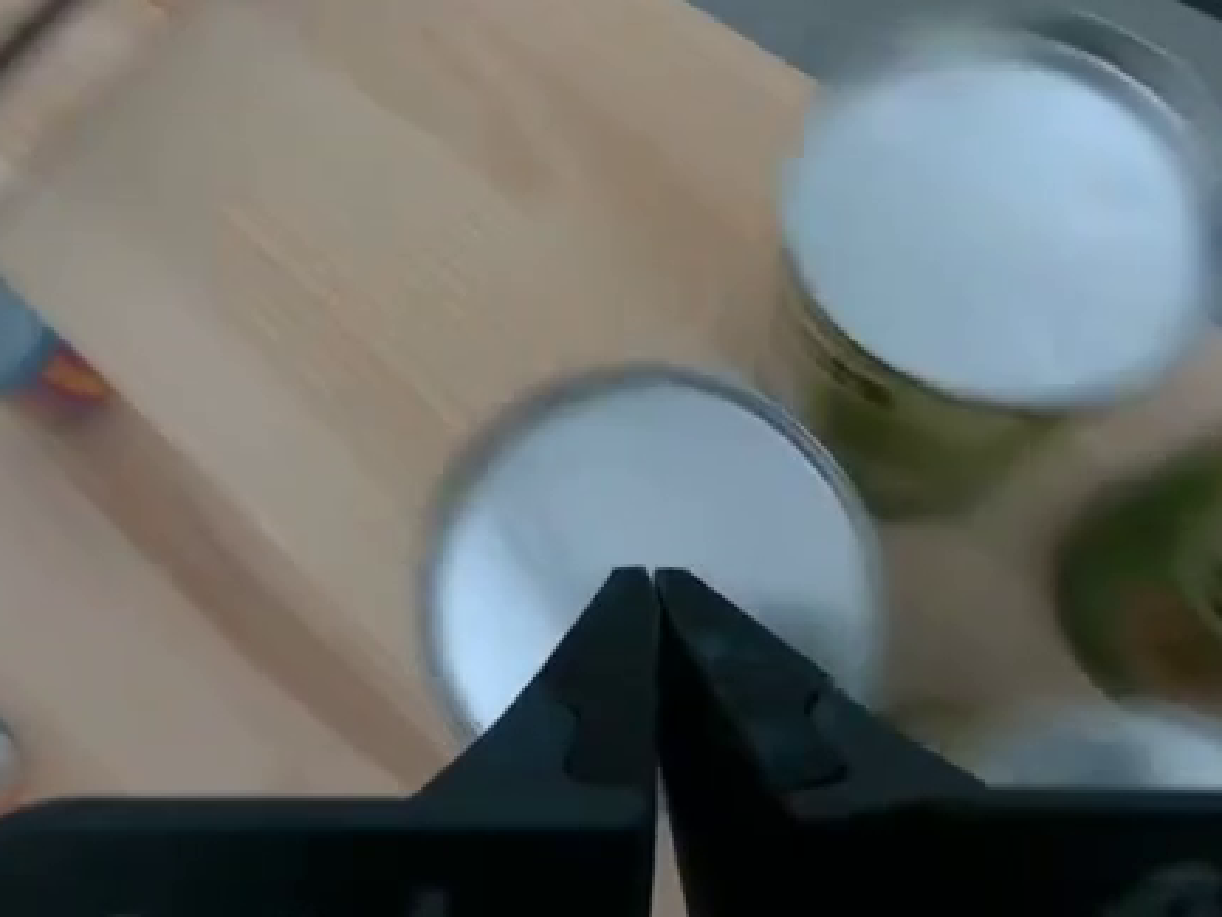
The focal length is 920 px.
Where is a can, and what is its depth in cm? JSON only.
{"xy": [644, 466], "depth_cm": 14.1}
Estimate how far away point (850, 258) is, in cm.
14.8
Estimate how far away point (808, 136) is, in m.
0.15
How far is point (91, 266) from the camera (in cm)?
28.3
